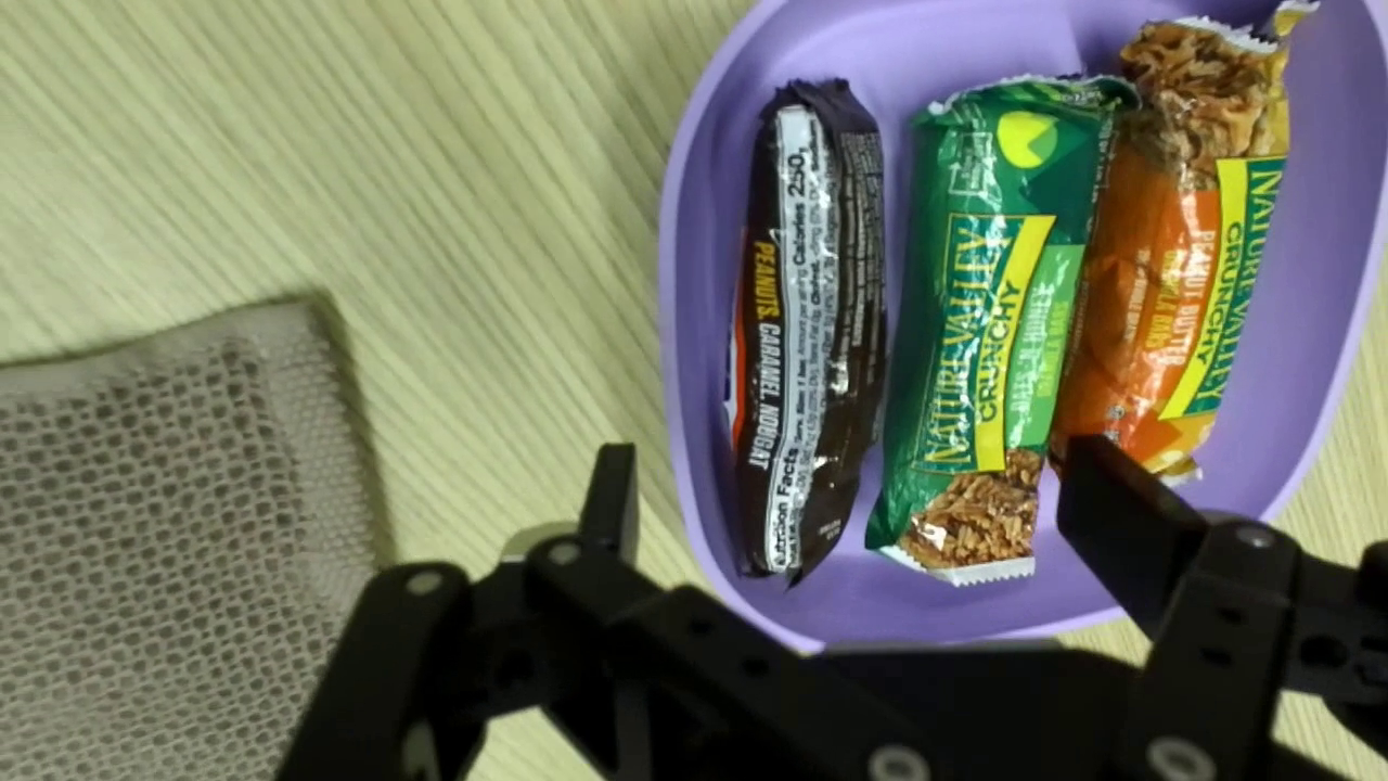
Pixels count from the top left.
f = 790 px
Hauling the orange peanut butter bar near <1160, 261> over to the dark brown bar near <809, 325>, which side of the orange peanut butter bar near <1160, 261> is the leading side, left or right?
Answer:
left
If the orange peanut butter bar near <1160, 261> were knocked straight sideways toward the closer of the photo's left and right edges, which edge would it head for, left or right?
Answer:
right
